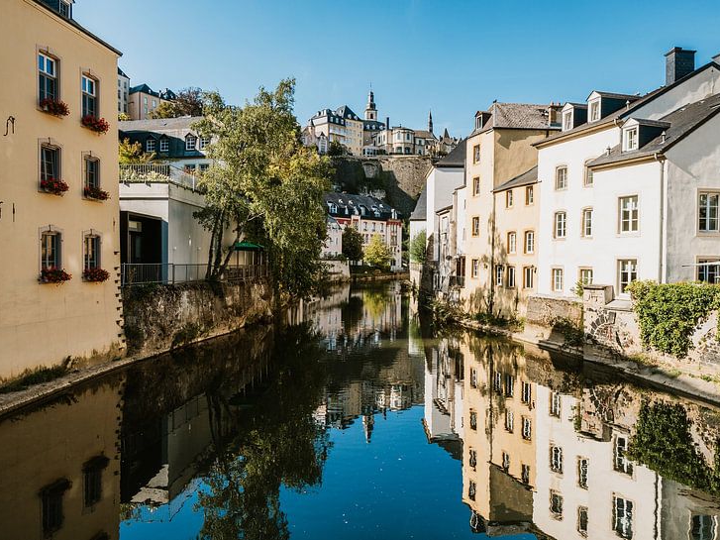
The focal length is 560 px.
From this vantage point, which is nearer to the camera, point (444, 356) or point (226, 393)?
point (226, 393)

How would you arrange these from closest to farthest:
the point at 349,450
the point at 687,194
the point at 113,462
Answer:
the point at 113,462
the point at 349,450
the point at 687,194

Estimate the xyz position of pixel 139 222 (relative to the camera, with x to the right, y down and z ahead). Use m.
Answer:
(-10.13, -2.18, 25.50)

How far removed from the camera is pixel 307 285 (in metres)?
36.6

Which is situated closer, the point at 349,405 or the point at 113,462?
the point at 113,462

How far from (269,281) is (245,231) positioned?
8.19 metres

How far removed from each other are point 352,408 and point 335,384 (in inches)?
108

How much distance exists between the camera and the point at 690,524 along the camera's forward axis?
893cm

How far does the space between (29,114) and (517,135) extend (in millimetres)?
24859

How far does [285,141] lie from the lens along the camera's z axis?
26384 millimetres

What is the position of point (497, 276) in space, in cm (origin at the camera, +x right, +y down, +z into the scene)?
(790, 40, 3229)

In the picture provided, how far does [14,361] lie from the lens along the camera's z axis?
1388cm

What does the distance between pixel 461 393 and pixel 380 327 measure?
15.6 metres

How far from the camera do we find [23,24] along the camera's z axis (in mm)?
14485

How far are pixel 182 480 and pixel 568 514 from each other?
276 inches

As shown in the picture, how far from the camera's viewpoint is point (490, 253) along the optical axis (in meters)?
32.8

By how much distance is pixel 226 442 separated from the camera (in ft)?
41.1

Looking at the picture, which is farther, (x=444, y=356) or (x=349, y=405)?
(x=444, y=356)

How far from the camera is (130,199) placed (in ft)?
81.9

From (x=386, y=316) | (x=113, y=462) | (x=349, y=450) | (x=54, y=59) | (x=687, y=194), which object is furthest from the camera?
(x=386, y=316)

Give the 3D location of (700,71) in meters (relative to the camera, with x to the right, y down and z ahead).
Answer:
(14.78, -8.60, 24.52)

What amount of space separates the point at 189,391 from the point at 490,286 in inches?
811

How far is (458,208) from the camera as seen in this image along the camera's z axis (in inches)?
1573
